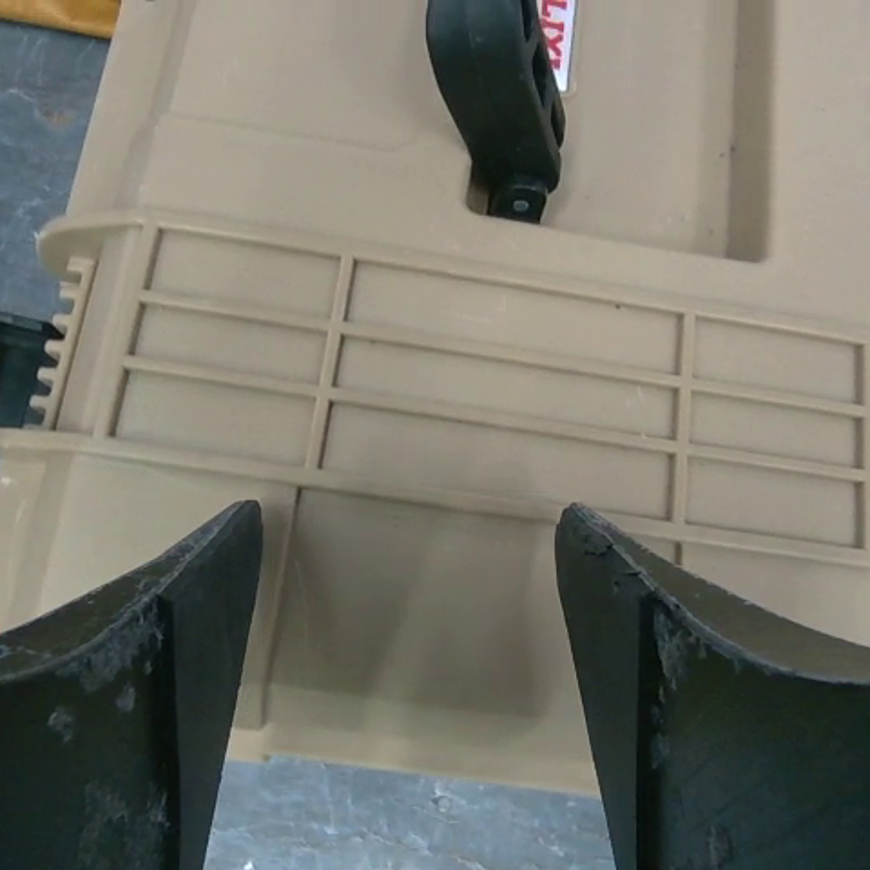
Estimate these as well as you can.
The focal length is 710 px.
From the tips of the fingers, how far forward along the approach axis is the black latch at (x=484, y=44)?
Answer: The approach-axis offset between the TCP and the black latch at (x=484, y=44) is 7.3cm.
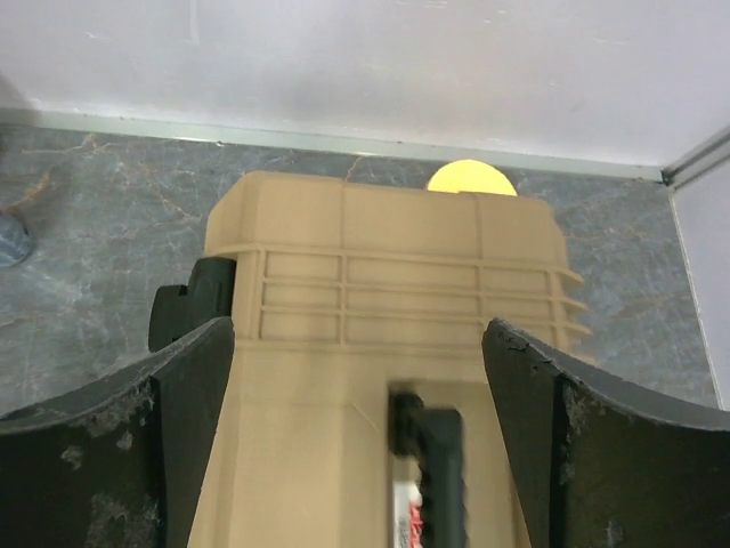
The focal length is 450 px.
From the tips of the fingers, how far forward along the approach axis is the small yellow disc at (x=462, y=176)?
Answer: The approach-axis offset between the TCP and the small yellow disc at (x=462, y=176) is 32.7cm.
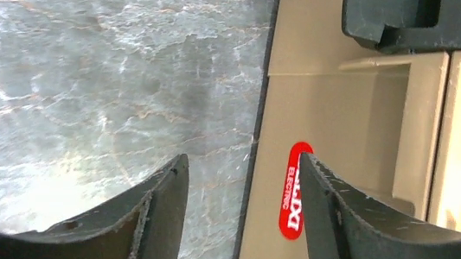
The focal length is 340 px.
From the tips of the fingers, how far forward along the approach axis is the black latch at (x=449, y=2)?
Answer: The approach-axis offset between the TCP and the black latch at (x=449, y=2) is 7.7cm.
